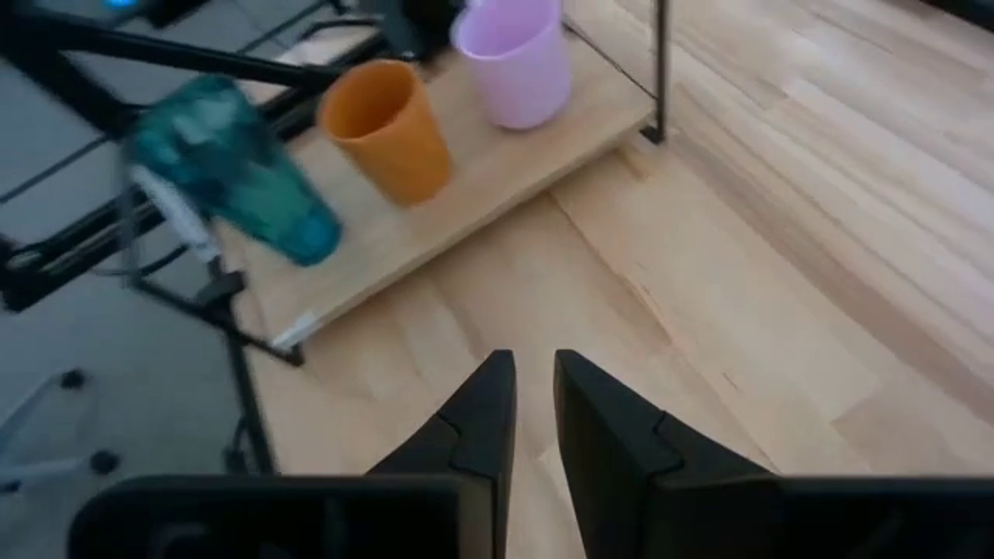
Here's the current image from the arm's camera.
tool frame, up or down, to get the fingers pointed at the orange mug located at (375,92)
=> Move up.
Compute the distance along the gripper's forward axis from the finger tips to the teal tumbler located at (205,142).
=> That'd be 10.2 inches.
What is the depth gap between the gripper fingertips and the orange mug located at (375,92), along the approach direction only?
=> Still 14.8 inches.
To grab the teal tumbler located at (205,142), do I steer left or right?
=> I'm going with left.
